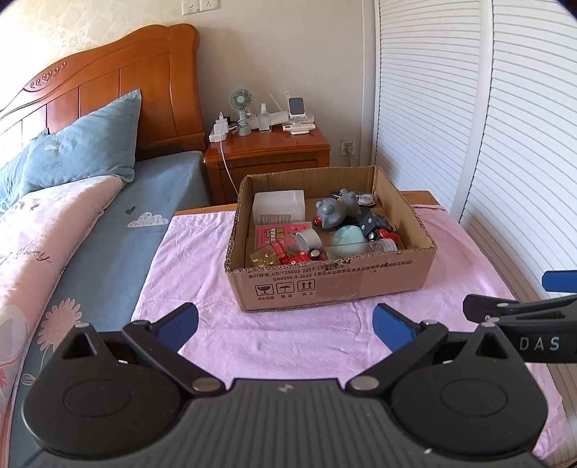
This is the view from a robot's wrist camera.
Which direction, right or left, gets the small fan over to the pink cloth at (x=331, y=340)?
right
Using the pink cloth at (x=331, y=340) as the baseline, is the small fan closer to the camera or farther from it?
farther
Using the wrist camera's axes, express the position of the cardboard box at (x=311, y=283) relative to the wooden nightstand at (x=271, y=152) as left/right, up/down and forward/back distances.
7.9 cm to the right, 37.2 cm down, 63.3 cm back
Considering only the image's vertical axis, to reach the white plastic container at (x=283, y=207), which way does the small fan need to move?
down
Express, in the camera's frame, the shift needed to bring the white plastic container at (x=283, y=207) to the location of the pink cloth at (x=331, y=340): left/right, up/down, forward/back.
5.6 cm to the right, 16.7 cm down, 12.5 cm back
